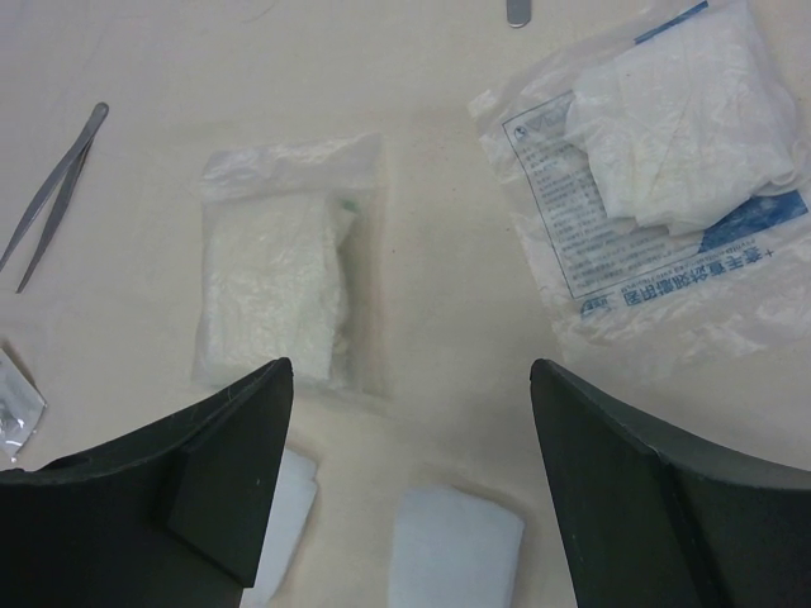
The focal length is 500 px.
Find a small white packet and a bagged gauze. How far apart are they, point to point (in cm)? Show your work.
Small white packet: pixel (20, 402), depth ≈ 31.3 cm
Bagged gauze: pixel (682, 123), depth ≈ 17.0 cm
Offset in the image plane ≈ 36.4 cm
Depth offset = 31.3 - 17.0 = 14.3 cm
Total distance = sqrt(offset in the image plane^2 + depth offset^2) = sqrt(36.4^2 + 14.3^2) = 39.1 cm
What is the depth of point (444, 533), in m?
0.194
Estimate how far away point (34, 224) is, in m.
0.321
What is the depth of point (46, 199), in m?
0.316
